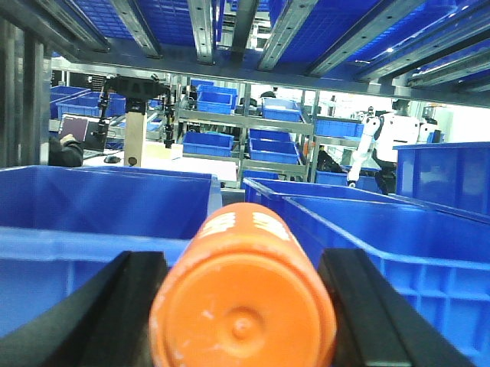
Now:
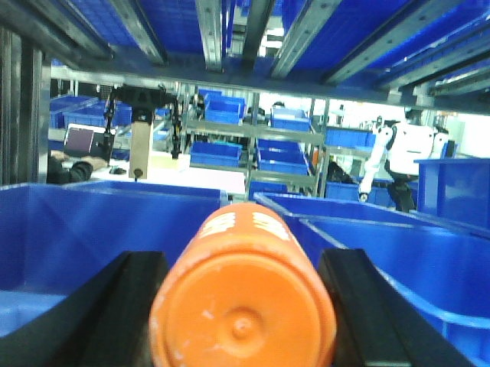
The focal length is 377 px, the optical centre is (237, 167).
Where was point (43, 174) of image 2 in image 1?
[44, 160]
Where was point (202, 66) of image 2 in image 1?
[194, 58]
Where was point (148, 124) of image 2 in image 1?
[142, 114]
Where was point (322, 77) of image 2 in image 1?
[306, 69]
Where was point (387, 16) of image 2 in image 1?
[360, 14]
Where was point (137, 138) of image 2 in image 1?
[131, 128]
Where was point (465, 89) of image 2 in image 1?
[437, 80]
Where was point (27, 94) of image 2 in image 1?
[30, 84]
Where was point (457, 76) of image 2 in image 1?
[431, 68]
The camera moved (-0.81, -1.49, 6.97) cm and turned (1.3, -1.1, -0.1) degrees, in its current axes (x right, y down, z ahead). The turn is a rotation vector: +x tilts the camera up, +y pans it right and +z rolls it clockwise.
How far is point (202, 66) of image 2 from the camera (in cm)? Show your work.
Match in image 1: (194, 58)
Lens distortion: small
With the camera's turn undone = (194, 58) rotated by (-1.3, 1.1, 0.1) degrees = (202, 67)
Disparity in y = 67 − 66 = 1 px, too small to triangulate
Estimated depth ≈ 98.7 cm
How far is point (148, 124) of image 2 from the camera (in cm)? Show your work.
Match in image 1: (142, 114)
Lens distortion: small
With the camera's turn undone = (142, 114) rotated by (-1.3, 1.1, 0.1) degrees = (150, 123)
Disparity in x = 150 − 148 = 2 px, too small to triangulate
Estimated depth ≈ 174.0 cm
